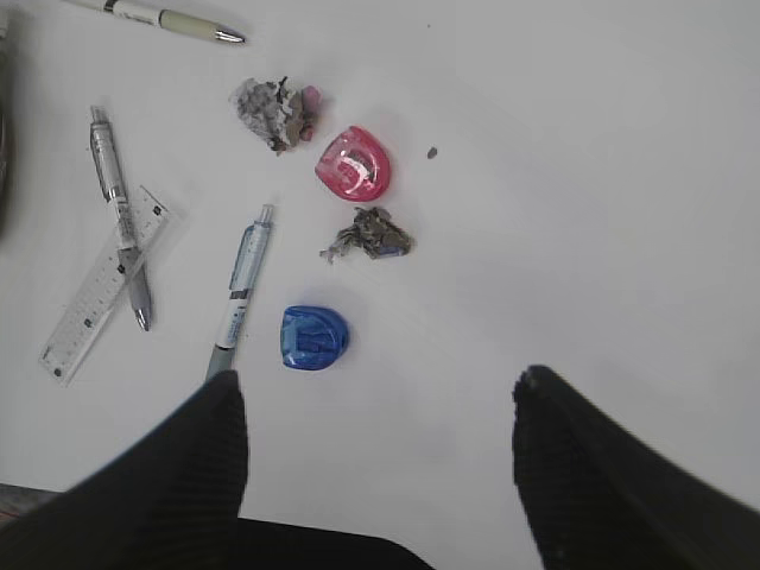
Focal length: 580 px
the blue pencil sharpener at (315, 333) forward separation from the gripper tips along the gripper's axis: 200 mm.
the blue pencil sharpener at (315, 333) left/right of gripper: Left.
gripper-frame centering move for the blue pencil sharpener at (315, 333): Left 33 mm and down 109 mm.
